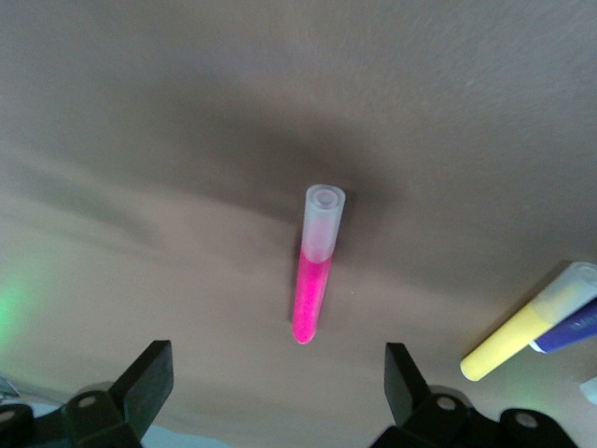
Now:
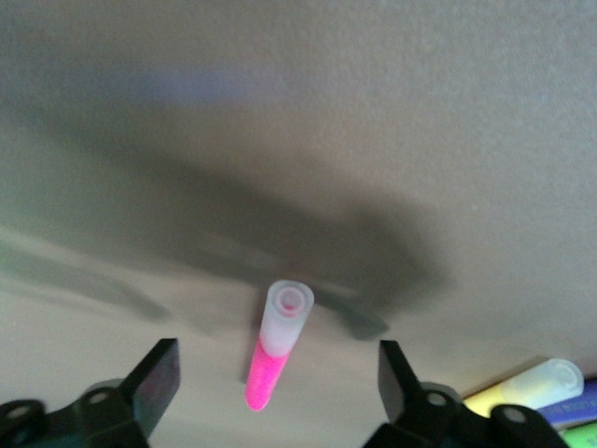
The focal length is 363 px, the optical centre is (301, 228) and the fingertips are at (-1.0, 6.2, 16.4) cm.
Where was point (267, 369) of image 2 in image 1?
[310, 280]
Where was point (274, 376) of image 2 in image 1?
[318, 291]
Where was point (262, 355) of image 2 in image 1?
[305, 265]
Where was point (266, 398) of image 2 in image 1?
[312, 326]
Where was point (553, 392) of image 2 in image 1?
[582, 292]
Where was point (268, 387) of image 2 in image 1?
[313, 308]
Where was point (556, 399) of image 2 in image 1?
[586, 297]
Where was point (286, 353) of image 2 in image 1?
[327, 256]
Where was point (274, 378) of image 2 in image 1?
[318, 294]
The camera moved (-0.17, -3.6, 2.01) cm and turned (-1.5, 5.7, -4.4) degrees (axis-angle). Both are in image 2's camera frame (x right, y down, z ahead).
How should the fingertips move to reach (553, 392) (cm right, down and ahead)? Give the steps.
Same point in image 1: (582, 292)
Lens distortion: small
Without the rotation = (582, 292) rotated by (1.5, -5.7, 4.4) degrees = (522, 297)
Shift in y = 297 - 392 = -95 px
Pixels from centre = 297 - 228 = 69 px
Depth = (focal length × move down - pixels from centre × move ahead) / shift = (363 × (-3.6) - 69 × 2.01) / (-95) = (-1306.8 - 138.69) / (-95) = -1445.49 / (-95) = 15.2 cm
Right of the camera ≈ 10.7 cm
Down from the camera ≈ 7.0 cm
From the fingertips = (right, down, depth) - fingertips = (10.7, 7.0, 15.2) - (-1.0, 6.2, 16.4) = (11.7, 0.8, -1.2) cm
Would closing now pinch that exact spot? no
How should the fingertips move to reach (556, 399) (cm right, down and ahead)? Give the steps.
Same point in image 1: (586, 297)
Lens distortion: small
Without the rotation = (586, 297) rotated by (1.5, -5.7, 4.4) degrees = (525, 302)
Shift in y = 302 - 399 = -97 px
Pixels from centre = 302 - 228 = 74 px
Depth = (focal length × move down - pixels from centre × move ahead) / shift = (363 × (-3.6) - 74 × 2.01) / (-97) = (-1306.8 - 148.74) / (-97) = -1455.54 / (-97) = 15.0 cm
Right of the camera ≈ 10.7 cm
Down from the camera ≈ 7.2 cm
From the fingertips = (right, down, depth) - fingertips = (10.7, 7.2, 15.0) - (-1.0, 6.2, 16.4) = (11.7, 1.0, -1.4) cm
Would closing now pinch that exact spot? no
